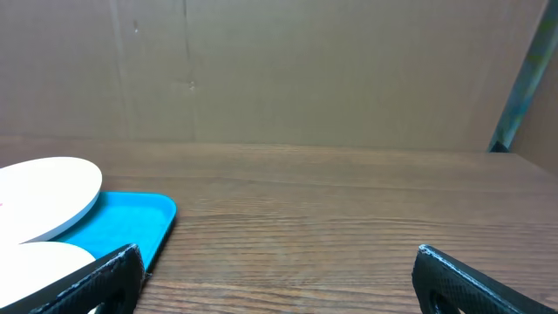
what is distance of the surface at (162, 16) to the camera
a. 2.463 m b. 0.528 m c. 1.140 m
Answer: b
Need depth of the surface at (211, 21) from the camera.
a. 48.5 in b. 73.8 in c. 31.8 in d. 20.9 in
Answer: d
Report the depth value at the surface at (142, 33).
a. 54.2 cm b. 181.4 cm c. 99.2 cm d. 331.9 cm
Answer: a
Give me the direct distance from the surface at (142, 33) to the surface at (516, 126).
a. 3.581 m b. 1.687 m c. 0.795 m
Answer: c
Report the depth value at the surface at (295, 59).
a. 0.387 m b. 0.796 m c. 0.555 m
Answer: c
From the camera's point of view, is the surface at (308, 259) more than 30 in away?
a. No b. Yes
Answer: a
